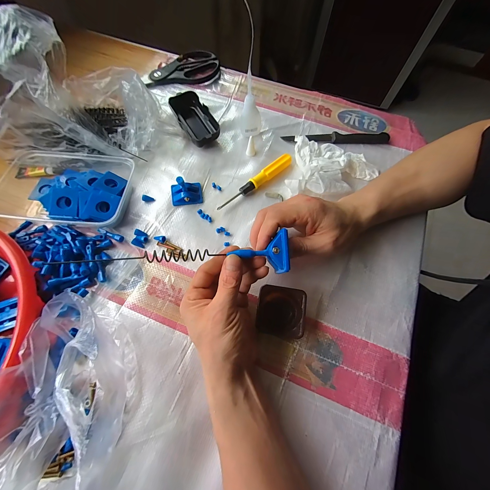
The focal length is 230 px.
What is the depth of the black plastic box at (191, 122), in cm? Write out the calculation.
Edges: (177, 94), (211, 143)
Real size across the line of sight ≈ 10.1 cm
Size in pixels = √((211 − 177)² + (143 − 94)²) = 60 px
Depth = focal length × real size ÷ size in pixels = 230 × 10.1 ÷ 60 = 38.7 cm
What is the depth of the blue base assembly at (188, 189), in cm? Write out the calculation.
Edges: (171, 191), (202, 191)
Real size across the line of sight ≈ 4.6 cm
Size in pixels = 202 − 171 = 31 px
Depth = focal length × real size ÷ size in pixels = 230 × 4.6 ÷ 31 = 34.1 cm
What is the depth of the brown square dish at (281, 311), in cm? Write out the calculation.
Edges: (281, 286), (281, 338)
Real size across the line of sight ≈ 6.2 cm
Size in pixels = 338 − 286 = 52 px
Depth = focal length × real size ÷ size in pixels = 230 × 6.2 ÷ 52 = 27.4 cm
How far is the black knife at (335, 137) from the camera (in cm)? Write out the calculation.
Edges: (280, 137), (389, 138)
Real size across the line of sight ≈ 18.4 cm
Size in pixels = √((389 − 280)² + (138 − 137)²) = 109 px
Depth = focal length × real size ÷ size in pixels = 230 × 18.4 ÷ 109 = 38.8 cm
